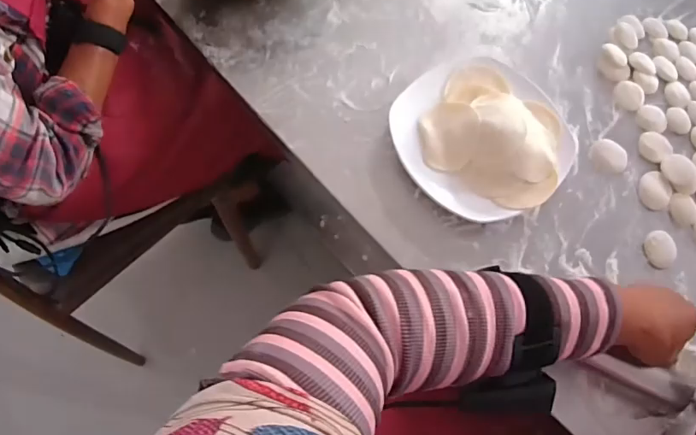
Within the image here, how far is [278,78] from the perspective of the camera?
0.569 m

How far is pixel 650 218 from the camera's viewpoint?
0.501m

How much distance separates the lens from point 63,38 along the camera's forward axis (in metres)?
0.484

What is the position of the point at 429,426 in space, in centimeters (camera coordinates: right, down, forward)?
(7.5, 20.0, 46.4)

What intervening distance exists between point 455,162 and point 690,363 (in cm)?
32.4

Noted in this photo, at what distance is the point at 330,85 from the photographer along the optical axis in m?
0.564

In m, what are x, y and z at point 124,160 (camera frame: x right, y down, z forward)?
(-0.277, -0.063, 0.610)

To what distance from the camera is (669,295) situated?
0.363m

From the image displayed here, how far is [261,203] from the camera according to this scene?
1075 mm

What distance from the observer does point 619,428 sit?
423 mm

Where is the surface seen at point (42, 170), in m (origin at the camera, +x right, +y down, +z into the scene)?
(-0.291, -0.034, 0.440)

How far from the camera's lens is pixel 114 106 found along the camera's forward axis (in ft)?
1.931

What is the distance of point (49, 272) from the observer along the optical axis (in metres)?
0.608
